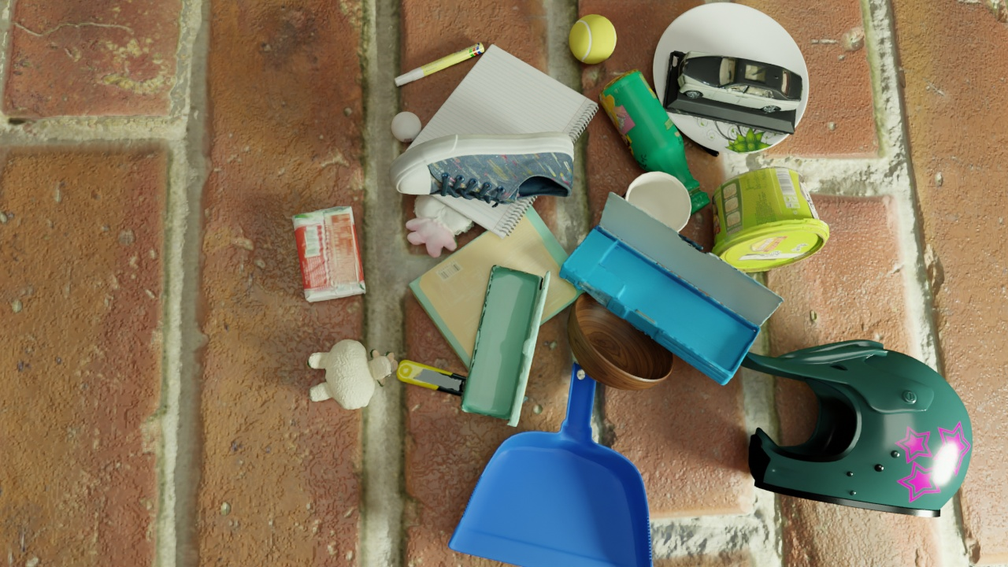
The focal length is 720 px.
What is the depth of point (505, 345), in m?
0.827
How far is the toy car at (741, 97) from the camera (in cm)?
98.2
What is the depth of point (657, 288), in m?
0.825
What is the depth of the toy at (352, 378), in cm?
89.8
